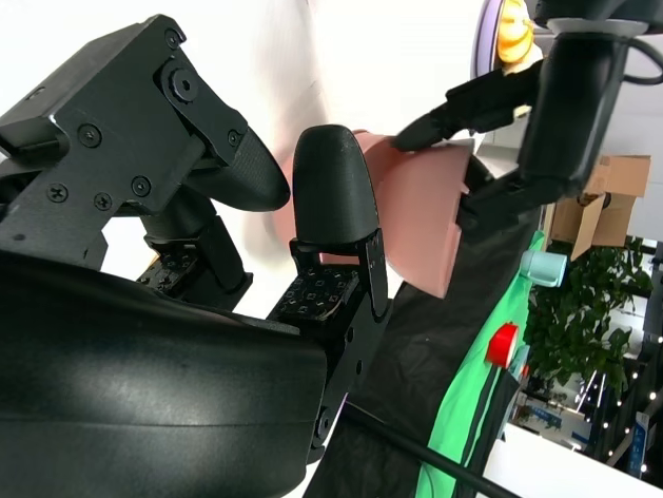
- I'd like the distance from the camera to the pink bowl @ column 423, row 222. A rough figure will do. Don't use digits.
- one foot
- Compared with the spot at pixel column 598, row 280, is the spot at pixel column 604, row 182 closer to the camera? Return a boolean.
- true
